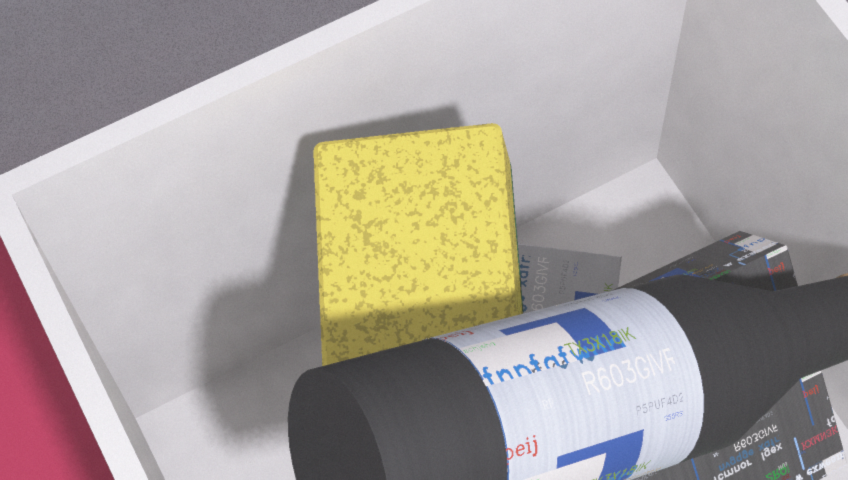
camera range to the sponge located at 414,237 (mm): 560
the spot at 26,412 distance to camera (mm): 748
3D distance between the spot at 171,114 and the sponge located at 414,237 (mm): 95
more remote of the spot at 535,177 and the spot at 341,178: spot at 535,177
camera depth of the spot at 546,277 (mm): 693
